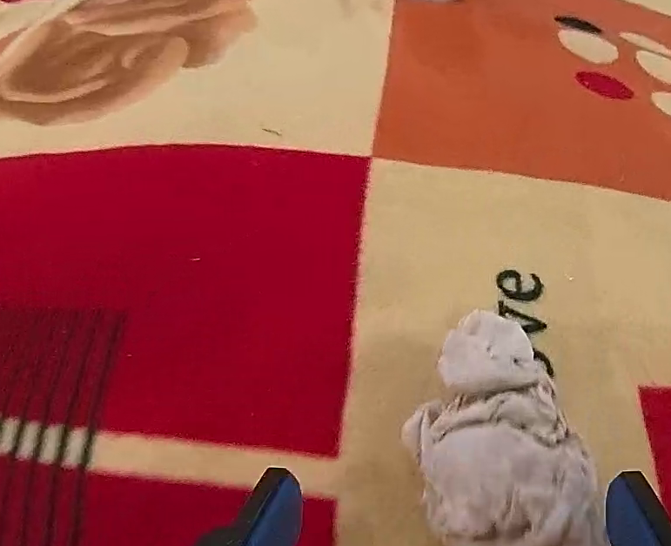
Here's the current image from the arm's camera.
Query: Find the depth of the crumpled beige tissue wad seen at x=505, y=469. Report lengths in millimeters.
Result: The distance from the camera to the crumpled beige tissue wad seen at x=505, y=469 is 108mm.
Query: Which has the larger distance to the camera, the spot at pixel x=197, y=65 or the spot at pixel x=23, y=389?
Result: Comparing the spot at pixel x=23, y=389 and the spot at pixel x=197, y=65, the more distant object is the spot at pixel x=197, y=65.
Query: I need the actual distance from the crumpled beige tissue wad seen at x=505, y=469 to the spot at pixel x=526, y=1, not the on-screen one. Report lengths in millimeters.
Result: The crumpled beige tissue wad seen at x=505, y=469 and the spot at pixel x=526, y=1 sit about 321mm from each other.
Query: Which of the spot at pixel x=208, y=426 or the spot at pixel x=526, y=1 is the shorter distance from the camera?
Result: Of the spot at pixel x=208, y=426 and the spot at pixel x=526, y=1, the shallower in depth is the spot at pixel x=208, y=426.
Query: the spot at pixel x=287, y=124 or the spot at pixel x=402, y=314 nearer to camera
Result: Looking at the spot at pixel x=287, y=124 and the spot at pixel x=402, y=314, what sits nearer the lens is the spot at pixel x=402, y=314.
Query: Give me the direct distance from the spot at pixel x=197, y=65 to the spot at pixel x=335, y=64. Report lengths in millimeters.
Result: The spot at pixel x=197, y=65 and the spot at pixel x=335, y=64 sit about 69mm from each other.
